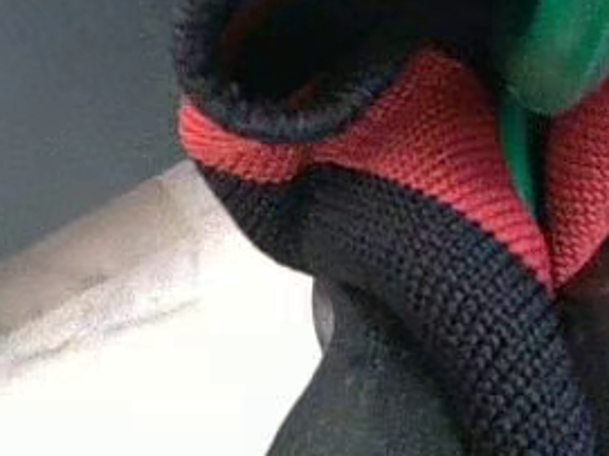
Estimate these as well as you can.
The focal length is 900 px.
How far back from the lens is point <455, 374>?
Options: 2.9 centimeters | 6.0 centimeters
6.0 centimeters
Distance from point <443, 48> to the ribbed collar at <443, 158>? Answer in cm.
0.9 centimeters
Does the gap between the lens and the ribbed collar at <443, 158> exceed 2.8 centimeters?
Options: No | Yes
Yes
From the camera, how far is point <374, 39>?
Options: 6.7 centimeters | 4.3 centimeters
6.7 centimeters
Point <70, 279> is how far from the camera?
Options: 109.2 centimeters | 50.5 centimeters
109.2 centimeters
How far is point <558, 329> from me, looking through this camera?
Options: 6.2 centimeters | 28.3 centimeters | 13.3 centimeters
6.2 centimeters
How far into the scene is point <596, 126>, counting from the camera?
Options: 7.2 centimeters | 3.9 centimeters | 13.3 centimeters
7.2 centimeters
How far do you reckon point <374, 39> is from point <335, 236>? Answer in cm.
1.5 centimeters
